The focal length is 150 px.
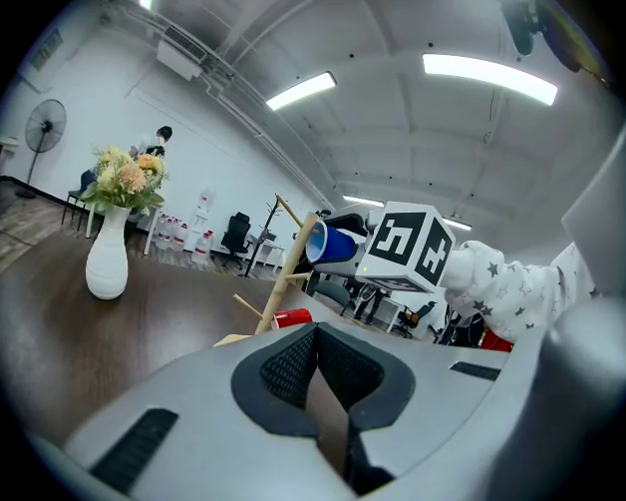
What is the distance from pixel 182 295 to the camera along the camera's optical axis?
0.337 m

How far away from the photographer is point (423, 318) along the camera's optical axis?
132.92 inches

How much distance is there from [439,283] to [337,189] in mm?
4267

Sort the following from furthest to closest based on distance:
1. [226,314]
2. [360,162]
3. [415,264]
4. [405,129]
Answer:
[360,162] > [405,129] > [226,314] > [415,264]

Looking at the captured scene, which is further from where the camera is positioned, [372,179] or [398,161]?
[372,179]

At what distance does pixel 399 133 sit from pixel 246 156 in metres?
3.103

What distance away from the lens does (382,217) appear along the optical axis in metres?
0.159

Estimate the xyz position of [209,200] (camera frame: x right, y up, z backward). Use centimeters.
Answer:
(-200.6, 97.9, -251.4)

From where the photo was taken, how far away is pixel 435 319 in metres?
3.298

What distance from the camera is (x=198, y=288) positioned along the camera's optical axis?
0.415 m

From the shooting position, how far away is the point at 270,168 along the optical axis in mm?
3300

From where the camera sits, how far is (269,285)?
0.783 metres

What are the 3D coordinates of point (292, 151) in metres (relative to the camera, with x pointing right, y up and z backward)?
(-0.514, 2.510, -3.381)

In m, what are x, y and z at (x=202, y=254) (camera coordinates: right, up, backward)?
(-1.825, -0.078, -2.174)

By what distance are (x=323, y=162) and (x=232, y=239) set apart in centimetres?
333.1

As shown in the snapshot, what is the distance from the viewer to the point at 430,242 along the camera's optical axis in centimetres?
11.4

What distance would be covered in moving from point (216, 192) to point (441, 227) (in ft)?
11.040

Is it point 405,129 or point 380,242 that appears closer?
point 380,242

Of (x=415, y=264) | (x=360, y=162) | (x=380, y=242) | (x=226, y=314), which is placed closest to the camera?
(x=415, y=264)

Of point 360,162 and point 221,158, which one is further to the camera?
point 360,162

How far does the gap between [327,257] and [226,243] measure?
10.045 feet

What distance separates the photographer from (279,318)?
0.258 meters

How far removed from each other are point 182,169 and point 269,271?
9.554ft
